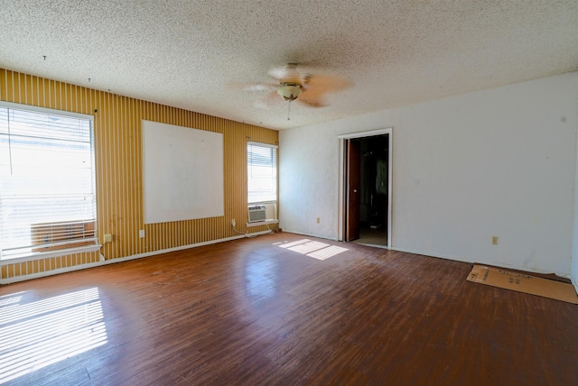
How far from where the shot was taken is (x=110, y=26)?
2.23m

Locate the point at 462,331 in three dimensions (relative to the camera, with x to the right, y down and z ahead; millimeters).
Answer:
(1422, 1134, 2117)

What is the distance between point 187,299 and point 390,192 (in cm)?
366

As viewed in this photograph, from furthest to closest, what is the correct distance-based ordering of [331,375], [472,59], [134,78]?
[134,78] → [472,59] → [331,375]

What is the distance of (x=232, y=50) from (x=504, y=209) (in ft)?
13.3

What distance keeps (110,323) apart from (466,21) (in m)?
3.97

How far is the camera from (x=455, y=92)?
3807 millimetres

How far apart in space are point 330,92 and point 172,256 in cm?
363

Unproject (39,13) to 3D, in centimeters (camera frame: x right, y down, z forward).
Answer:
(-199, -143, 206)

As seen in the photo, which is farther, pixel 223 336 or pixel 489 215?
pixel 489 215

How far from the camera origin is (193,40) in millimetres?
2445

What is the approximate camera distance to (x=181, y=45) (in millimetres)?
2545

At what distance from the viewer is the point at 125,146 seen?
13.3 feet

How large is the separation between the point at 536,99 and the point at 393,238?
9.00 feet

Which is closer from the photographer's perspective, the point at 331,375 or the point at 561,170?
the point at 331,375

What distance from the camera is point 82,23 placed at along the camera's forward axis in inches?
86.4

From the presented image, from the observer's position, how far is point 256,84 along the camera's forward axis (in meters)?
3.50

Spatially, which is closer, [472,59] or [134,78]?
[472,59]

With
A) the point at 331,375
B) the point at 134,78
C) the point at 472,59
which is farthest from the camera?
the point at 134,78

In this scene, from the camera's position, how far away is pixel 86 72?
3156mm

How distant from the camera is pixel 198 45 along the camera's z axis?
2.54 metres

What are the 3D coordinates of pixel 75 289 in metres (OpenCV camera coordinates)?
(-2.46, 1.11, 2.98)

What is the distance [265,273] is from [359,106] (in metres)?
3.18
